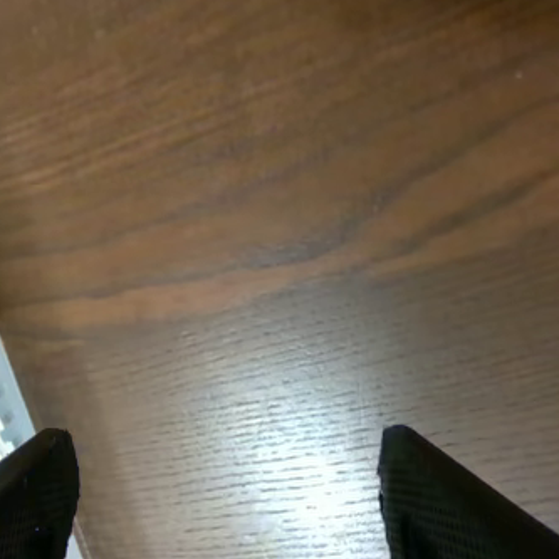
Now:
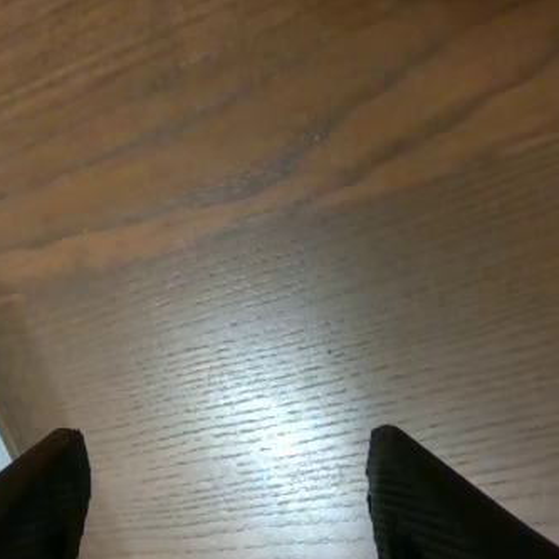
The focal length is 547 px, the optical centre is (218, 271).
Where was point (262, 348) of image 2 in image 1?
[313, 407]
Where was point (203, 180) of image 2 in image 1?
[264, 242]
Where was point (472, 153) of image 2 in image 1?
[530, 229]
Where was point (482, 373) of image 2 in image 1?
[536, 446]
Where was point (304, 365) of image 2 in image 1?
[354, 426]
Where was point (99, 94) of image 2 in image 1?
[169, 159]
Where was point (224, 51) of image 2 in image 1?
[289, 124]
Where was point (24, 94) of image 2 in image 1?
[98, 156]
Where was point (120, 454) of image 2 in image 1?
[166, 502]
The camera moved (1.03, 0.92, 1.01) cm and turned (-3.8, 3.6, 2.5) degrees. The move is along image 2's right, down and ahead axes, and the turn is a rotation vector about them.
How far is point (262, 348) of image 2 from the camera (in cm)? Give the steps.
Same point in image 1: (313, 407)
Lens distortion: small
With the camera's turn undone = (313, 407) rotated by (3.8, -3.6, -2.5) degrees = (282, 365)
Shift in x = 282 - 262 = 20 px
Pixels from centre = 282 - 218 = 64 px
Depth = (focal length * move right - pixels from centre * move ahead) / shift = (547 * 1.03 - 64 * 1.01) / 20 = (563.41 - 64.64) / 20 = 498.77 / 20 = 24.9 cm
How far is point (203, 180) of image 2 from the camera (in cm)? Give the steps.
Same point in image 1: (264, 242)
Lens distortion: small
With the camera's turn undone = (264, 242) rotated by (3.8, -3.6, -2.5) degrees = (228, 204)
Shift in x = 228 - 203 = 25 px
Pixels from centre = 228 - 218 = 10 px
Depth = (focal length * move right - pixels from centre * move ahead) / shift = (547 * 1.03 - 10 * 1.01) / 25 = (563.41 - 10.1) / 25 = 553.31 / 25 = 22.1 cm
